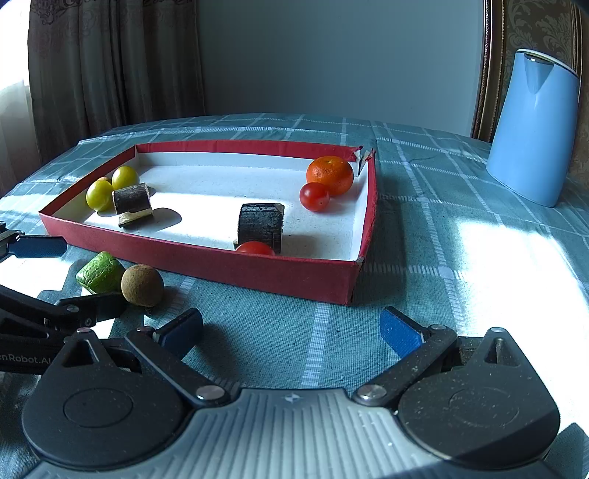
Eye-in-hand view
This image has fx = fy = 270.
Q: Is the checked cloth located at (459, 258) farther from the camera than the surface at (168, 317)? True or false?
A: True.
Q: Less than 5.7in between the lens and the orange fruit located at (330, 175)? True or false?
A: False.
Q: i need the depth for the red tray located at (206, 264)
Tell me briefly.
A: Around 6.5in.
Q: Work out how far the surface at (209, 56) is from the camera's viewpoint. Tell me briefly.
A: Somewhere near 41.5in.
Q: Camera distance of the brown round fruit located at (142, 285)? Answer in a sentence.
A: It's roughly 5.8in from the lens.
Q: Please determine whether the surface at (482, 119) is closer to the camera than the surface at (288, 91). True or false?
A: True.
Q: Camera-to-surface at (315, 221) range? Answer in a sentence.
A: Its depth is about 9.1in.
